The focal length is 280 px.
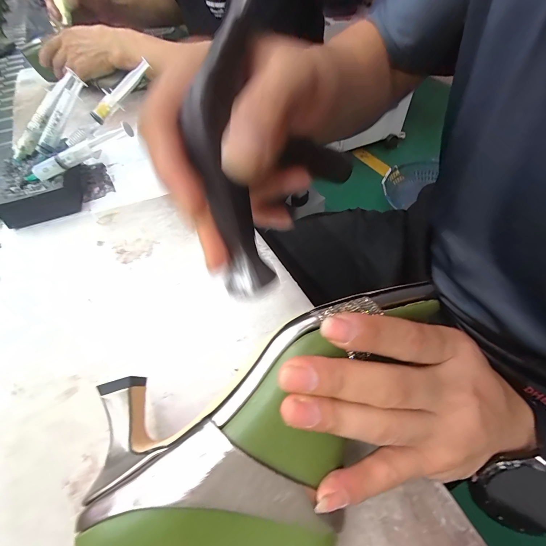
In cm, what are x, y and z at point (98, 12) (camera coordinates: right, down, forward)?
(-36.3, -54.2, 59.2)

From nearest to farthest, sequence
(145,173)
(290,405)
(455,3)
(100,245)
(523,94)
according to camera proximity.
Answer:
1. (290,405)
2. (523,94)
3. (455,3)
4. (100,245)
5. (145,173)

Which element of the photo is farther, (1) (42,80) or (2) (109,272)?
(1) (42,80)

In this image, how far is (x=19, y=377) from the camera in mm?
225

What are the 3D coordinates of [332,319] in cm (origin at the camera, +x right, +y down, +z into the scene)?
(2.9, 2.2, 13.9)

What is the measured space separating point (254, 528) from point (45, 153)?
0.431 m

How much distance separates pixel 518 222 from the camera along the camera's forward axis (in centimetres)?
21.2

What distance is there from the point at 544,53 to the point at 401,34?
148 millimetres

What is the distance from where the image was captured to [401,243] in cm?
41.6

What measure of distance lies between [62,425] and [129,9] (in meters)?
0.892

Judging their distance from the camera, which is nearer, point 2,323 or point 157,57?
point 2,323

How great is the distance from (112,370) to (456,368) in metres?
0.235

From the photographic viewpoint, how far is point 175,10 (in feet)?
2.765

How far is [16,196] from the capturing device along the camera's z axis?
30.9 centimetres

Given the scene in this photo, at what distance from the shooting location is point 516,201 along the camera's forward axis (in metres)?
0.211

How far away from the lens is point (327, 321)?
13.9cm

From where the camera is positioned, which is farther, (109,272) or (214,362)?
(109,272)

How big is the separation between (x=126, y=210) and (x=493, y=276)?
381 mm

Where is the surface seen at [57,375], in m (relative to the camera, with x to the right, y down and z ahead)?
(-0.167, 0.080, 0.221)

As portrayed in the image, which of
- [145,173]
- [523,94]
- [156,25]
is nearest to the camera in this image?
[523,94]

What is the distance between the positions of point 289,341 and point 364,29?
0.337m

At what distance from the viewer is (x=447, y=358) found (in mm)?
155

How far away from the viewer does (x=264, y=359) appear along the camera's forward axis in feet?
0.496
